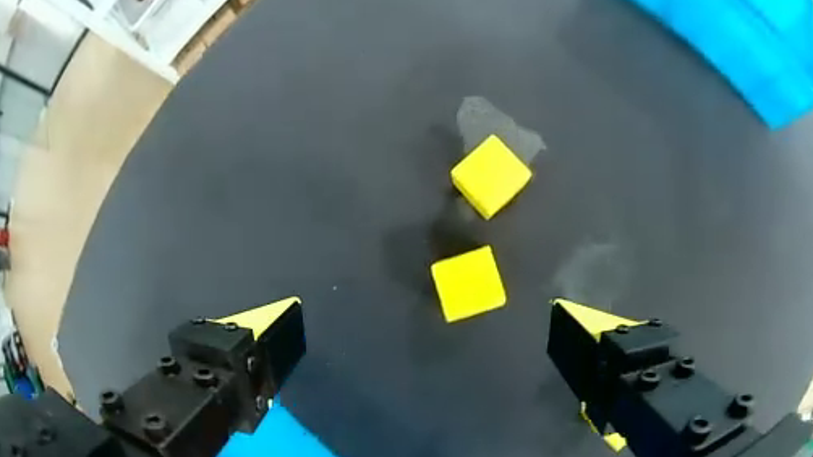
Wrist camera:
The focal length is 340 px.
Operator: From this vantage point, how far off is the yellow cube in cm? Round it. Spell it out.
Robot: Sixteen centimetres
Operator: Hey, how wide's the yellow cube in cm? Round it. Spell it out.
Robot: Three centimetres
